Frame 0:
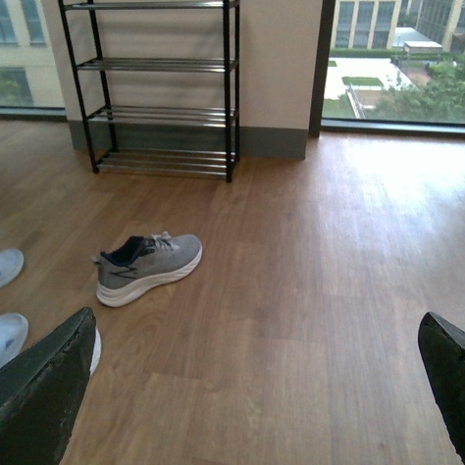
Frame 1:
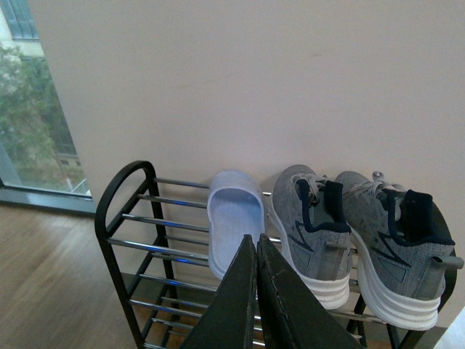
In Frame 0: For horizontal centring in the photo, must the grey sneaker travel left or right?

right

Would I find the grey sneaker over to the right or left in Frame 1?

right

